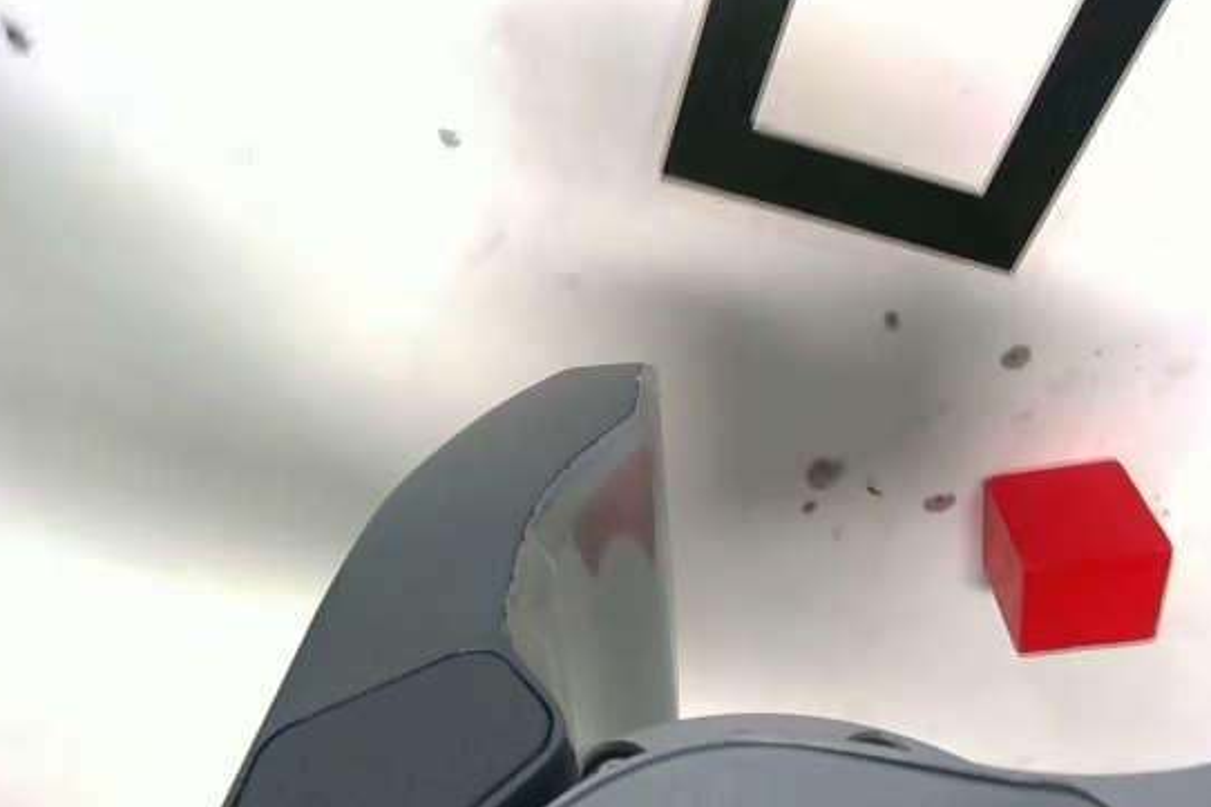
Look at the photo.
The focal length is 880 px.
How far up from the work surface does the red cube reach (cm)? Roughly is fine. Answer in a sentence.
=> Its top is 4 cm up.
